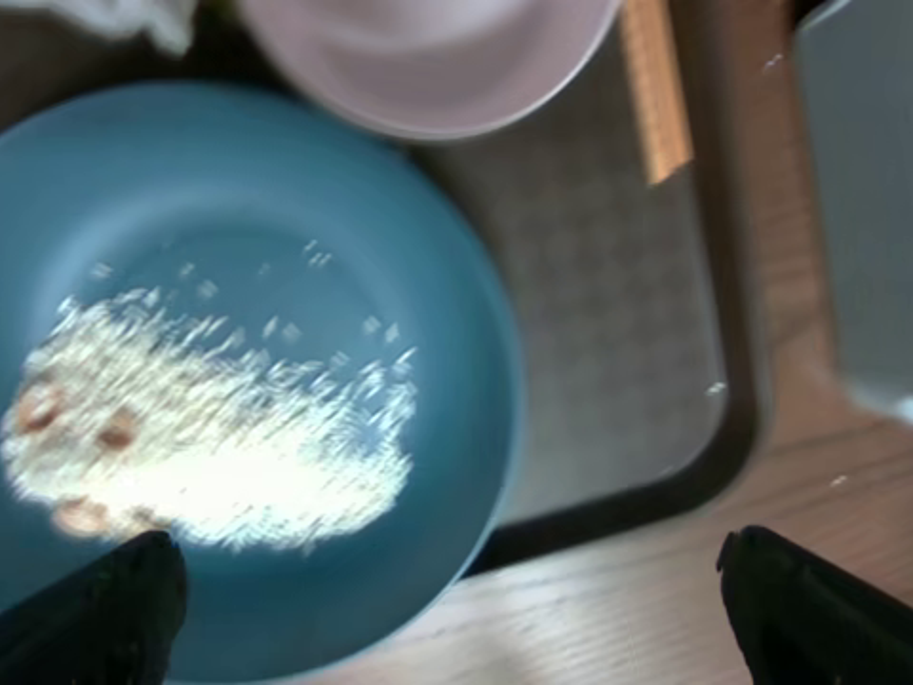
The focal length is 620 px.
[request] Should a centred tool travel away from or towards the left side of the frame to grab the dark brown serving tray near (x=621, y=255)?
[reply] away from
[request] To hide the part of the dark brown serving tray near (x=621, y=255), which half of the photo should you cover, the left or right?
[reply] right
